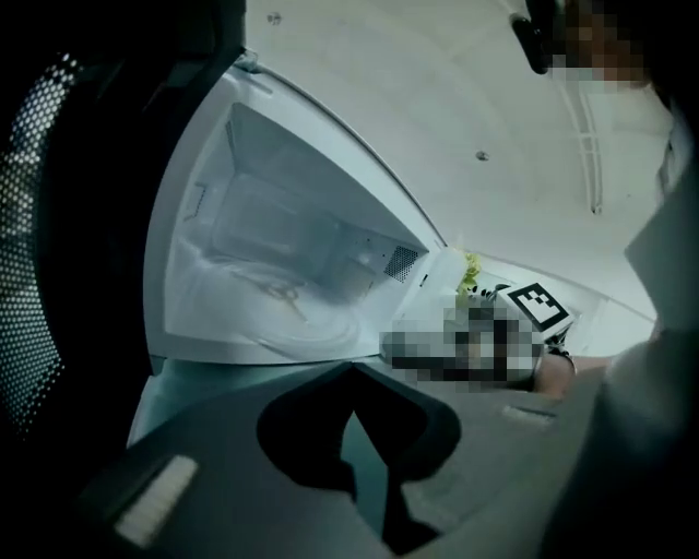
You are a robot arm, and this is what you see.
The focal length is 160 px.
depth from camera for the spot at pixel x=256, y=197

Approx. 28.7 centimeters

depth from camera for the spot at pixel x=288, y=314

Approx. 21.8 centimeters

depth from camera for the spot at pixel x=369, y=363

Approx. 27.4 centimeters

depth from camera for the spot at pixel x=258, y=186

Approx. 27.8 centimeters

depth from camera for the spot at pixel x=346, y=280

Approx. 35.6 centimeters

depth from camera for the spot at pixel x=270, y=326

Approx. 17.6 centimeters

